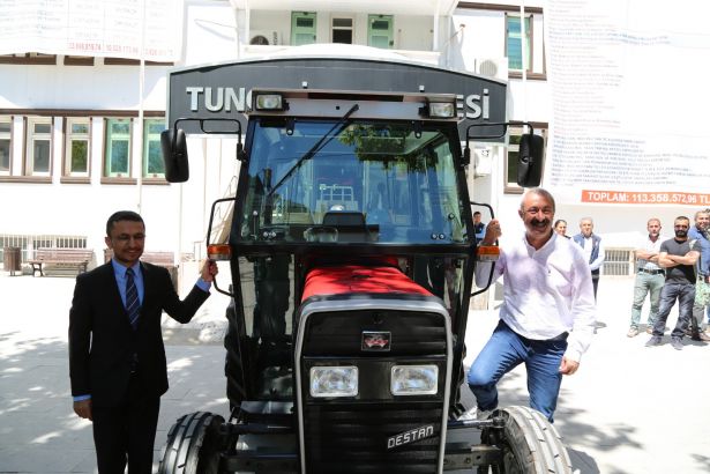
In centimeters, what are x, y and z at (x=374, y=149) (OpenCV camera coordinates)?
(13, -56, 399)

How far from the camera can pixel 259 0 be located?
17.6 meters

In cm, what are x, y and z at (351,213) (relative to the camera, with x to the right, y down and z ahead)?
(-2, -15, 386)

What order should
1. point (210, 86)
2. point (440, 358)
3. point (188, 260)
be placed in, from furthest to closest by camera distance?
point (188, 260), point (210, 86), point (440, 358)

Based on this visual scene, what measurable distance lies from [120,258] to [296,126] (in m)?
1.34

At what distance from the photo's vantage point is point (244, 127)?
12.0 metres

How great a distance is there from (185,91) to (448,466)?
821 centimetres

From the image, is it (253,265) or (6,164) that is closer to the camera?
(253,265)

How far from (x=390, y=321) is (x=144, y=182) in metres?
16.5

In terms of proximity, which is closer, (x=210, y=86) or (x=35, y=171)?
(x=210, y=86)

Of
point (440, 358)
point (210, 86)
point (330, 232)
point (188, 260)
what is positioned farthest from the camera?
point (188, 260)

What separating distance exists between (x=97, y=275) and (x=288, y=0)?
52.0 ft

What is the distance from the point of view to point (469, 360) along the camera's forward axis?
27.2ft

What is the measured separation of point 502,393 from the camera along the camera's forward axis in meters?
6.63

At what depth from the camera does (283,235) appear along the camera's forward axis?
150 inches

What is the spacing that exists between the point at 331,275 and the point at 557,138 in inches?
583

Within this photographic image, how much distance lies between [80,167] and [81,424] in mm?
14680

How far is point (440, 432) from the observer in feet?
9.91

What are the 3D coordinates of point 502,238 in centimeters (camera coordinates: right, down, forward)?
(397, 5, 1673)

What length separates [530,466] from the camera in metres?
3.09

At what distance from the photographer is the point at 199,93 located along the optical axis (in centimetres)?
979

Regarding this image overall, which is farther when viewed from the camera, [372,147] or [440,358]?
[372,147]

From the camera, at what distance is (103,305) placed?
3338 millimetres
